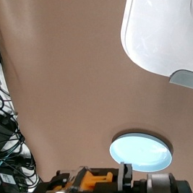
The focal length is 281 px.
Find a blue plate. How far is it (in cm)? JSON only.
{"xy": [139, 150], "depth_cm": 82.2}
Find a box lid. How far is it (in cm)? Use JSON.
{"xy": [187, 24], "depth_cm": 35.1}
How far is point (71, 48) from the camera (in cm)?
60.6
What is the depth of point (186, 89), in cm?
63.5
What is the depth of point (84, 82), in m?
0.68
